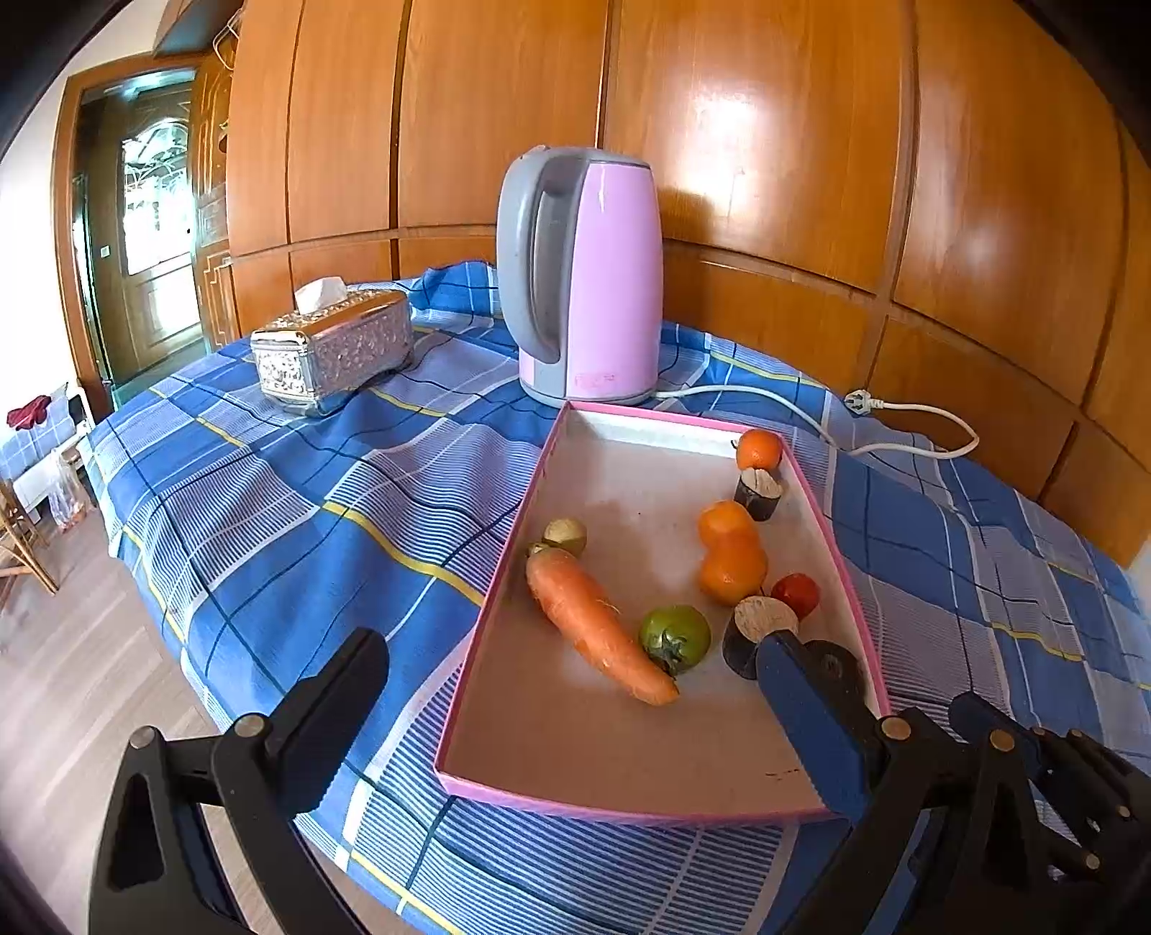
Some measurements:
> When the carrot is pulled away from the orange at (761, 449), which side of the carrot goes first, left or right?
Left.
> Which of the orange at (761, 449) or the carrot does not have the other one to its left, from the camera's view?
The carrot.
> If an editor dragged the two together until they overlapped, respecting occlusion by depth, which of the orange at (761, 449) or the carrot would get covered?
The orange.
> Is it true that the part of the blue checked cloth at (265, 534) is anywhere but the left half of the image?
No.
> Scanning upward from the bottom edge of the image, which of the carrot or the orange at (761, 449) do you hit first?
The carrot.
> If someone denied that the carrot is farther from the camera than the orange at (761, 449), would they be wrong or right?
Right.
